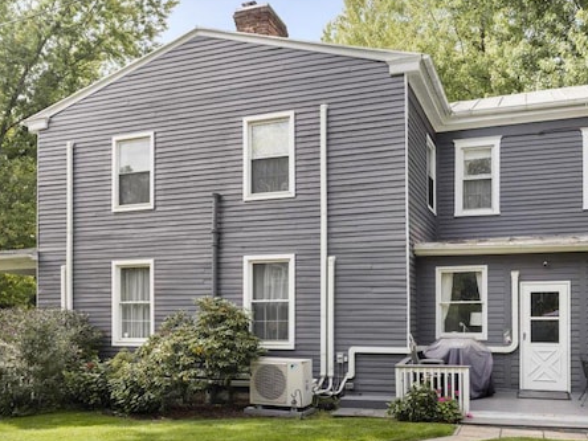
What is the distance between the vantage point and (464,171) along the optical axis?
1123cm

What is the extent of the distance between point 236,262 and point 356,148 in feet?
10.4

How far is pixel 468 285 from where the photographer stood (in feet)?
32.6

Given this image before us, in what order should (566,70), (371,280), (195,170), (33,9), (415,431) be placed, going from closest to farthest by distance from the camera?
(415,431) < (371,280) < (195,170) < (566,70) < (33,9)

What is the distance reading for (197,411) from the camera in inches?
356

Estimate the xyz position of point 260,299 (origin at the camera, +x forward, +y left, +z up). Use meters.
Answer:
(10.01, 0.63, -1.52)

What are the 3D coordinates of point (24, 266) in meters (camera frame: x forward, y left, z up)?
(13.84, 6.78, -1.19)

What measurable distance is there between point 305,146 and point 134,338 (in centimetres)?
535

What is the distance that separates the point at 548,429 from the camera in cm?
695

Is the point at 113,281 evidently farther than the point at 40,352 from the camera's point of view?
Yes

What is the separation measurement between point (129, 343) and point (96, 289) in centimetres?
144

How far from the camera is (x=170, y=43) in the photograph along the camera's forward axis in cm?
1125

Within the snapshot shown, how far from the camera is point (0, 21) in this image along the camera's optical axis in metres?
18.6

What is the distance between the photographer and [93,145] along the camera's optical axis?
12.0m

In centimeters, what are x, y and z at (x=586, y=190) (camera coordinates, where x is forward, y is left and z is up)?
(1016, -594, 63)

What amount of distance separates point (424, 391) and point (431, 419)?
0.41 m

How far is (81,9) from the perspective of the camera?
2010 centimetres

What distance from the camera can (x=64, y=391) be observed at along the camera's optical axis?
9617mm

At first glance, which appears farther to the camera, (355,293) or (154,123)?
(154,123)

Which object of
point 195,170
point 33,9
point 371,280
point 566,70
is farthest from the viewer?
point 33,9

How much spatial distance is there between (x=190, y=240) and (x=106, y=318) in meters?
2.61

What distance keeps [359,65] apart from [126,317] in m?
7.00

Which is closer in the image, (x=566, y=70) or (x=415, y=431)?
(x=415, y=431)
